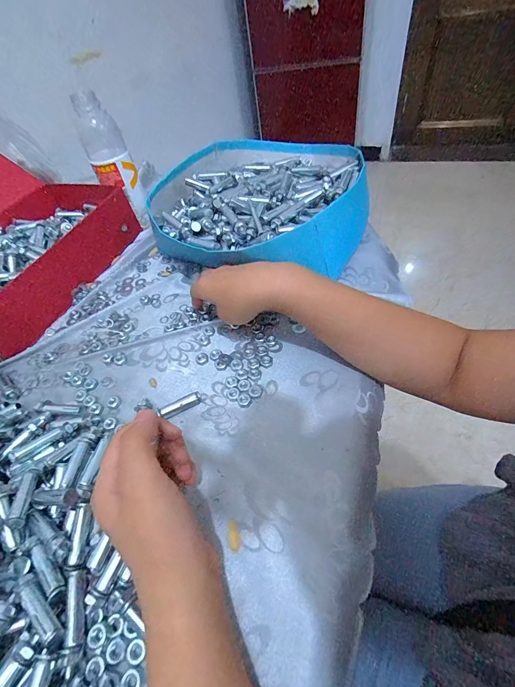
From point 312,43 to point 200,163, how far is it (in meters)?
1.589

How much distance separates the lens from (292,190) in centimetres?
41.3

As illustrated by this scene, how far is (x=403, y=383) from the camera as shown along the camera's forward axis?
0.318 meters

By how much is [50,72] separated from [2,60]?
0.394 feet

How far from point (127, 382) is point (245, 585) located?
0.228 metres

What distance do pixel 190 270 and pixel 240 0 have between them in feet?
5.417

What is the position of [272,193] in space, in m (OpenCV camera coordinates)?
(0.018, -0.191, 0.405)

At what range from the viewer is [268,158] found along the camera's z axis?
526 millimetres

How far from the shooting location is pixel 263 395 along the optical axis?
32.3cm

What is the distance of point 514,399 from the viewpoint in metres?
0.276

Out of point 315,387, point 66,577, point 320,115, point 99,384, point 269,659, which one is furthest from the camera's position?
point 320,115

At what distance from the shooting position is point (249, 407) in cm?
31.6

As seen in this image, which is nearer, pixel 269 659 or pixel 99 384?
pixel 269 659

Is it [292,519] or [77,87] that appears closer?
[292,519]

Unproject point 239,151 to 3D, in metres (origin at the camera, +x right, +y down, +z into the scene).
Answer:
(-0.030, -0.319, 0.532)

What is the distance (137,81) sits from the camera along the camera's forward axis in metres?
1.137

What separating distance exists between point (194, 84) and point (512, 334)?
65.27 inches

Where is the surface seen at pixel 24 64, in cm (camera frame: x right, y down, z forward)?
(-69.0, -82.4, 94.5)

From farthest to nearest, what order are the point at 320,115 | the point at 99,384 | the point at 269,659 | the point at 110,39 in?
1. the point at 320,115
2. the point at 110,39
3. the point at 99,384
4. the point at 269,659

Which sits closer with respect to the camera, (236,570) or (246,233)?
(236,570)

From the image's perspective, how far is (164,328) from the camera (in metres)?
0.399

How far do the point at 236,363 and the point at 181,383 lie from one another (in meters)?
0.064

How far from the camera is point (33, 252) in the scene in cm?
44.2
